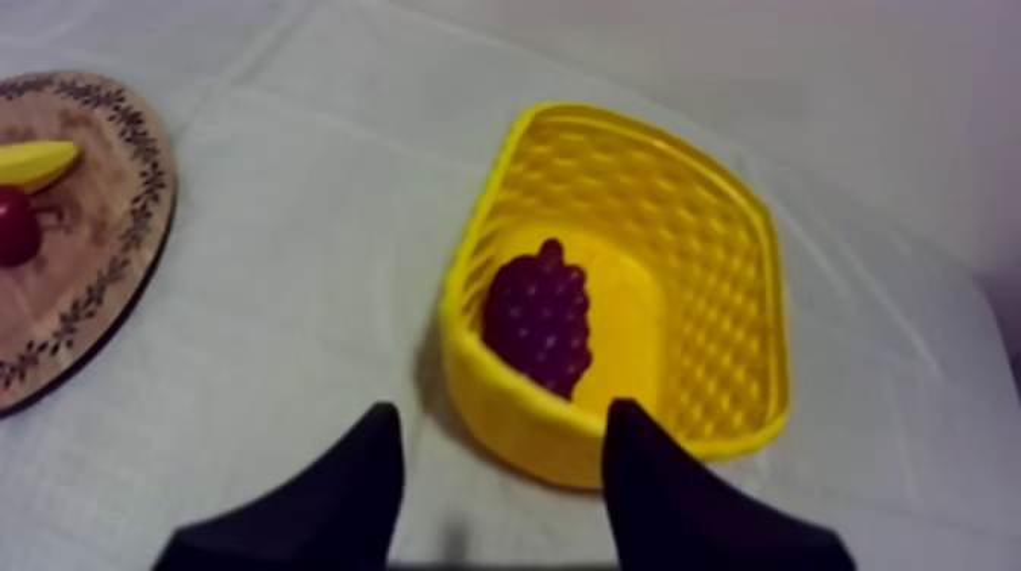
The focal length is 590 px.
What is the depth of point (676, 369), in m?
0.370
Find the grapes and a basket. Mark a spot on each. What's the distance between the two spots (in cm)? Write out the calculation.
Grapes: at (540, 316), depth ≈ 31.3 cm
Basket: at (716, 304), depth ≈ 37.0 cm
Offset across the image ≈ 11.6 cm
Depth offset = 37.0 − 31.3 = 5.7 cm
Distance = √(offset across the image² + depth offset²) = √(11.6² + 5.7²) = 12.9 cm
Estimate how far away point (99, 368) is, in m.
0.263
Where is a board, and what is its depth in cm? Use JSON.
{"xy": [93, 258], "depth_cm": 28.9}
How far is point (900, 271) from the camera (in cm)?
56.2
